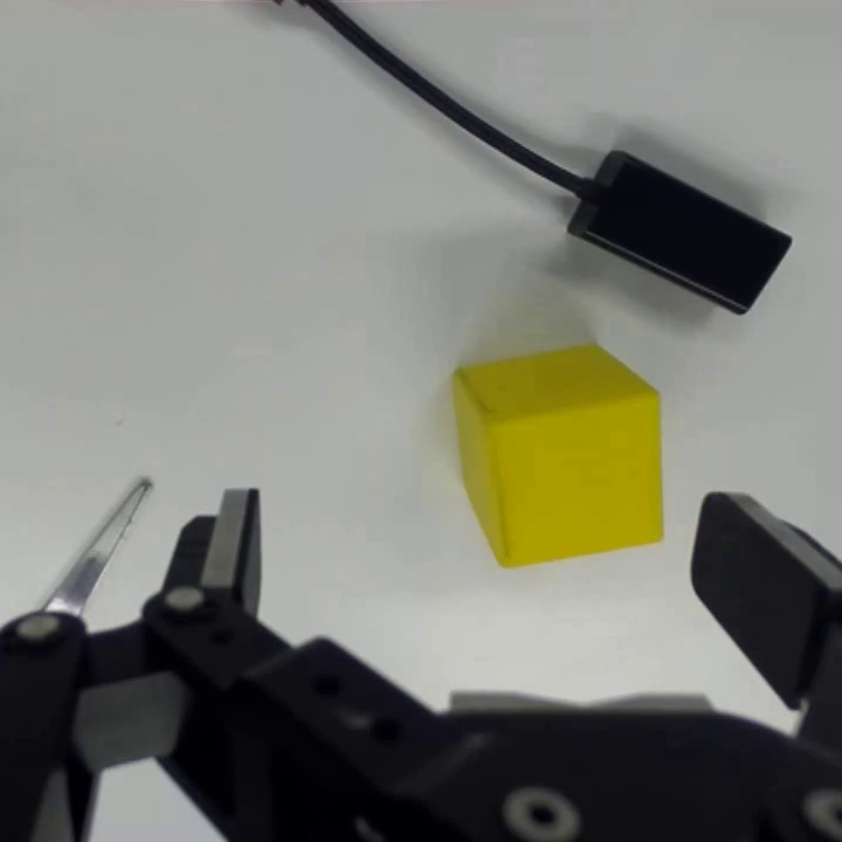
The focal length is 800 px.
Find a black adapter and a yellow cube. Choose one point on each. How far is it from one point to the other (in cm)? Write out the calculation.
Black adapter: pixel (680, 232), depth ≈ 24.3 cm
Yellow cube: pixel (574, 474), depth ≈ 23.2 cm
Offset in the image plane ≈ 8.1 cm
Depth offset = 24.3 - 23.2 = 1.1 cm
Total distance = sqrt(offset in the image plane^2 + depth offset^2) = sqrt(8.1^2 + 1.1^2) = 8.2 cm
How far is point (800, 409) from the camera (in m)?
0.28
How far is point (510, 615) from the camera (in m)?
0.31
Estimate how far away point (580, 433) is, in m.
0.23
